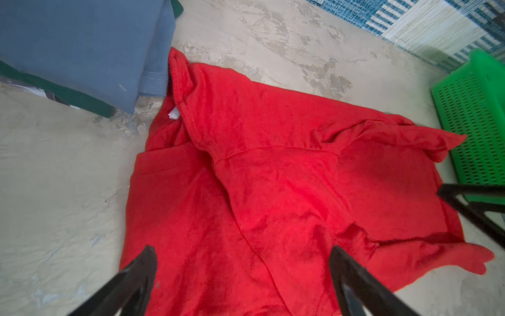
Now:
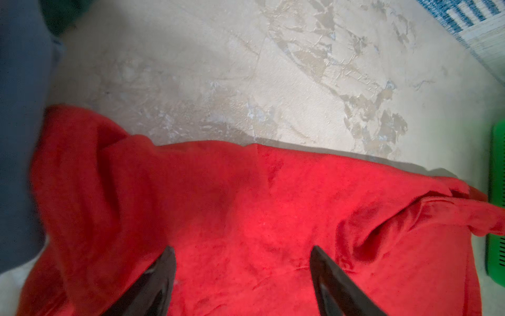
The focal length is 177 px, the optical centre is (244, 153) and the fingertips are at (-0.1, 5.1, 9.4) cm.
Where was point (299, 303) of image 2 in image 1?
[288, 163]
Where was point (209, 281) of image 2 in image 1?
[232, 136]
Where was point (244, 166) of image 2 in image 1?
[245, 85]
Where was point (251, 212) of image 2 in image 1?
[252, 109]
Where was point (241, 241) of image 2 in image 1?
[247, 122]
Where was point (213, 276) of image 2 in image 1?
[234, 133]
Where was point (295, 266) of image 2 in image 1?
[283, 144]
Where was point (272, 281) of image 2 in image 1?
[270, 148]
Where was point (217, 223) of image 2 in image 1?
[235, 105]
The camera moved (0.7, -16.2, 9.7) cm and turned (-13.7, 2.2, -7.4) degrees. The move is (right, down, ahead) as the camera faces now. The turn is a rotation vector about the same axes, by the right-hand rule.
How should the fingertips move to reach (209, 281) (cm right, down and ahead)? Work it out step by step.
Match in image 1: (232, 136)
Lens distortion: small
With the camera's turn undone = (232, 136) rotated by (13.7, -2.2, 7.4) degrees = (230, 89)
Shift in y = 89 − 281 = -192 px
Pixels from centre = 89 − 153 = -64 px
Depth = (focal length × move down − pixels from centre × move ahead) ÷ shift = (177 × (-16.2) − (-64) × 9.7) ÷ (-192) = (-2867.4 − (-620.8)) ÷ (-192) = -2246.6 ÷ (-192) = 11.7 cm
Right of the camera ≈ -2.3 cm
Down from the camera ≈ 8.0 cm
Offset = (right, down, depth) − fingertips = (-2.3, 8.0, 11.7) − (-0.1, 5.1, 9.4) = (-2.2, 2.9, 2.3) cm
Is that point where the fingertips would close? no
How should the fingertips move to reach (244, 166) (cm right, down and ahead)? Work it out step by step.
Match in image 1: (245, 85)
Lens distortion: small
With the camera's turn undone = (245, 85) rotated by (13.7, -2.2, 7.4) degrees = (251, 31)
Shift in y = 31 − 166 = -135 px
Pixels from centre = 31 − 153 = -122 px
Depth = (focal length × move down − pixels from centre × move ahead) ÷ shift = (177 × (-16.2) − (-122) × 9.7) ÷ (-135) = (-2867.4 − (-1183.4)) ÷ (-135) = -1684 ÷ (-135) = 12.5 cm
Right of the camera = (x − centre x) × depth ÷ focal length = (244 − 244) × 12.5 ÷ 177 = 0.0 cm
Down from the camera = (y − centre y) × depth ÷ focal length = (166 − 153) × 12.5 ÷ 177 = 0.9 cm
Offset = (right, down, depth) − fingertips = (0.0, 0.9, 12.5) − (-0.1, 5.1, 9.4) = (0.1, -4.2, 3.1) cm
Is that point where the fingertips would close? no
